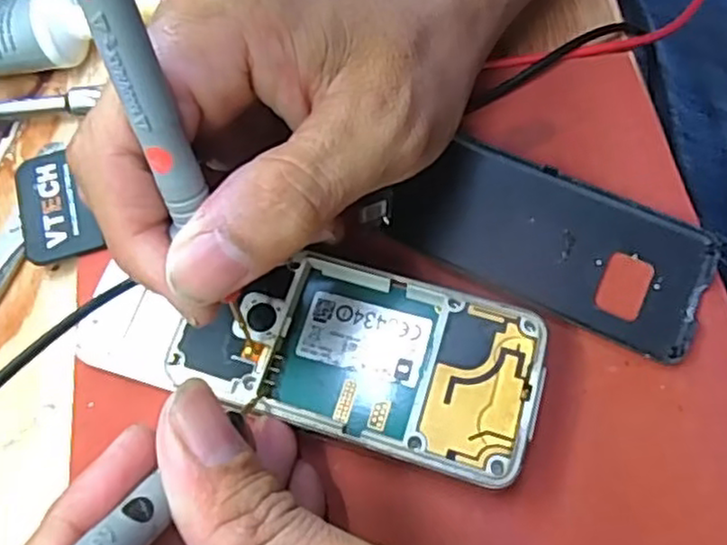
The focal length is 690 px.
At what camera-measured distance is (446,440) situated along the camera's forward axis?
0.179 meters

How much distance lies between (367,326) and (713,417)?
98 mm

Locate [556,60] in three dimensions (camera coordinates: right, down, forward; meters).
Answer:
(0.068, -0.075, 0.242)

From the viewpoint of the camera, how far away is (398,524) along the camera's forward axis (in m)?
0.187

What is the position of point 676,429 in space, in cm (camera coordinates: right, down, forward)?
(8.5, 4.2, 19.3)

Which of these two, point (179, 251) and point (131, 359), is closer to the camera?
point (179, 251)

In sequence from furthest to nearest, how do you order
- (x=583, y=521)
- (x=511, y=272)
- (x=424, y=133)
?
(x=511, y=272), (x=583, y=521), (x=424, y=133)

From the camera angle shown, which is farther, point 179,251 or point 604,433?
point 604,433

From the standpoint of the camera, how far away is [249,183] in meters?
0.147

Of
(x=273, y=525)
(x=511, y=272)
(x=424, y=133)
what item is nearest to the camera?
(x=273, y=525)

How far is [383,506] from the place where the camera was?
0.189 metres

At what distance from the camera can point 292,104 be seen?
164 millimetres

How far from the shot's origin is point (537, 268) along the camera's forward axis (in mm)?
214

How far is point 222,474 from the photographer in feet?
0.447

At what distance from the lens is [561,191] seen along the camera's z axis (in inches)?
8.67

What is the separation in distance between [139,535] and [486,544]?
3.73 inches

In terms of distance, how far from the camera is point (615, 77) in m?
0.244

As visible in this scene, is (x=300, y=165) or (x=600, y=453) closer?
(x=300, y=165)

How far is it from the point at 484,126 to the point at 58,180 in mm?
144

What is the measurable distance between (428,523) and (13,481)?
0.395ft

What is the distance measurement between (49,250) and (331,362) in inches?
3.94

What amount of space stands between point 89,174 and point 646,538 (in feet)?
0.532

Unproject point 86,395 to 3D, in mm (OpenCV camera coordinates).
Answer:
(-82, 36, 205)
